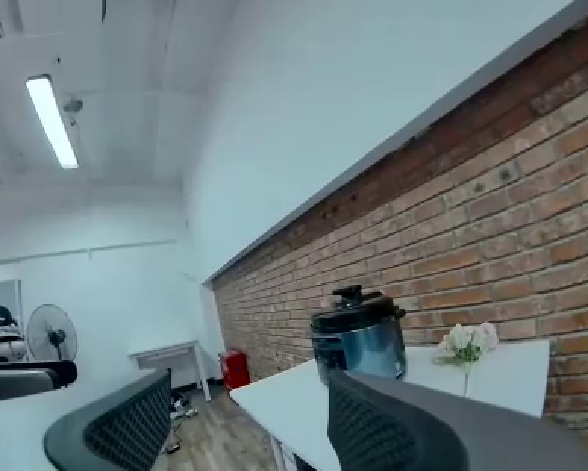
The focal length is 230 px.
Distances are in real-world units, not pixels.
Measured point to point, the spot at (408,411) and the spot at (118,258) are 3.3 meters apart.
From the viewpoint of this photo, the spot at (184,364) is 2.3 meters away.
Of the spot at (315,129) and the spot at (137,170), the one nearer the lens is the spot at (315,129).
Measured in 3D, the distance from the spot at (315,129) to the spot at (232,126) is 0.9 meters.
